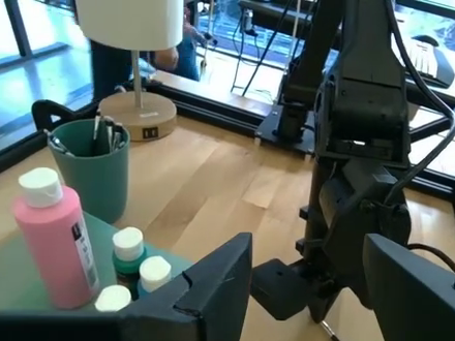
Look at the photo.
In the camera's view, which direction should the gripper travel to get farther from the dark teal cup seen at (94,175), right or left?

right

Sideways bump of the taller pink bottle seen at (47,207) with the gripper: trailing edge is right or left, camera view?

right

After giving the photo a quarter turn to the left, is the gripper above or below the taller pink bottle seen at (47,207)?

above

